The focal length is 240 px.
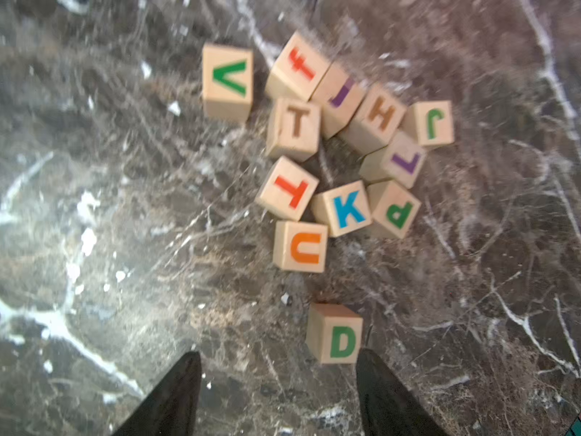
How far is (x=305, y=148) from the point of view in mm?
159

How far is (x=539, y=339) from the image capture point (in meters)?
0.262

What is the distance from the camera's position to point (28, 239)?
14.1 cm

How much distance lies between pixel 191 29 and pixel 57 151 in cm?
11.6

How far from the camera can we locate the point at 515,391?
25.4 centimetres

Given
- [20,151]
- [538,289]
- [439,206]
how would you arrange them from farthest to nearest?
[538,289]
[439,206]
[20,151]

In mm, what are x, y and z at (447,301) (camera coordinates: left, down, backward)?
(-141, 70, -230)

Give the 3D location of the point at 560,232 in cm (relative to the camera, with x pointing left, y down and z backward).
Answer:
(-27.7, 1.4, -26.9)

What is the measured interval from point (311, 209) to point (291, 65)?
0.299ft

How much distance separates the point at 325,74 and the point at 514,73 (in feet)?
0.699

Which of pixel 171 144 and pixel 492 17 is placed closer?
pixel 171 144

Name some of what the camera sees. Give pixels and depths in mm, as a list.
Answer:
- table [43, 226]: 143 mm

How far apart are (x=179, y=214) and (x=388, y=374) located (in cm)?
14.7

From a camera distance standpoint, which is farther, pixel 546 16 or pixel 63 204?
pixel 546 16

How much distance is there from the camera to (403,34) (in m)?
0.217

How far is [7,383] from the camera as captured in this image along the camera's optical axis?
0.452ft

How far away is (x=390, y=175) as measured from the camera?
0.178 meters

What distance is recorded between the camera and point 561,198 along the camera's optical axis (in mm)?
269
